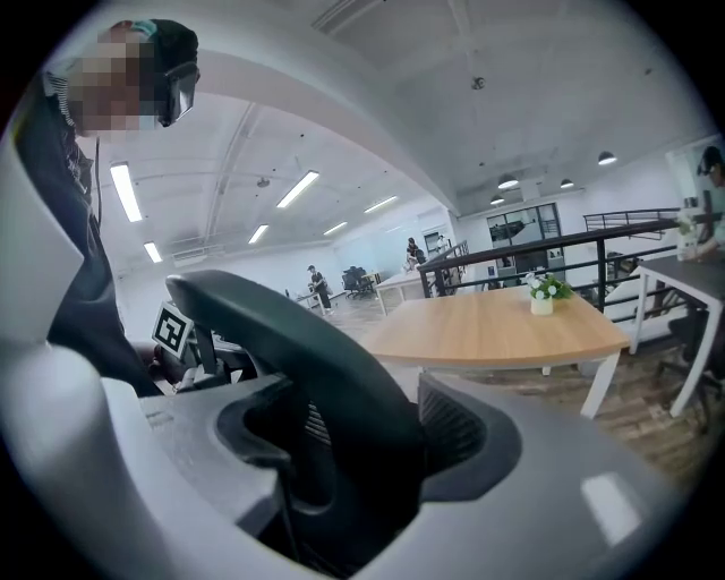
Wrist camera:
Along the viewing direction, how far away is the point at (332, 245), in m? No need to be exact. Just the number. 6.5
For this image, determine the depth of the point at (334, 228). (Unit: m) No need to be exact. Just the number. 6.4
distance from camera to the point at (468, 173), in m? No need to be exact. Just the number. 4.3
From this vantage point, how far off is the point at (305, 137), in m? No need to be exact. Just the number. 2.4
The point at (421, 240) or the point at (469, 232): which one is farther away from the camera? point at (469, 232)
How far back from the lens is the point at (495, 175), in m? No need to be exact. Just the number. 4.4
